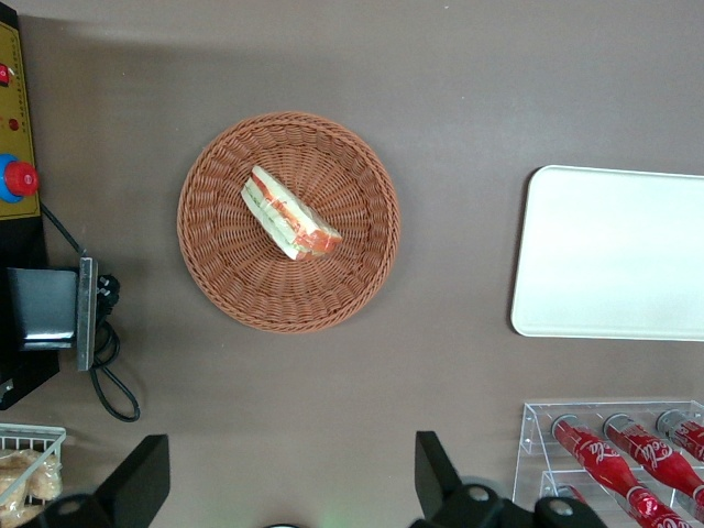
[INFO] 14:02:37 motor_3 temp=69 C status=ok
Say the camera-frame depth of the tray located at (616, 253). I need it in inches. around 26.3 inches
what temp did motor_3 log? 69 C
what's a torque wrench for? It tightens bolts or nuts to a set torque so they aren't too loose or too tight.
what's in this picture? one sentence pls A wrapped sandwich sits in a round wicker basket on a grey surface, with a white tray, red bottles and some equipment around it.
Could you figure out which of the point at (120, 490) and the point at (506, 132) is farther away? the point at (506, 132)
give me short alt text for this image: Overhead view of a wrapped sandwich in a wicker basket beside a white tray and red bottles.
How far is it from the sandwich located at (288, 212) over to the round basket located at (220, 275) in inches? around 6.1 inches
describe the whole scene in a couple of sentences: A grey tabletop is seen from above, with a wrapped sandwich in a round woven basket near the middle and a plain white tray on the right. Red bottles sit in a clear bin at bottom right, and a white basket with wrapped items is at bottom left. Black gripper parts show along the bottom edge, and a yellow and black device with a red button is on the left.
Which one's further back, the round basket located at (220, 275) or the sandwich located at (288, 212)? the round basket
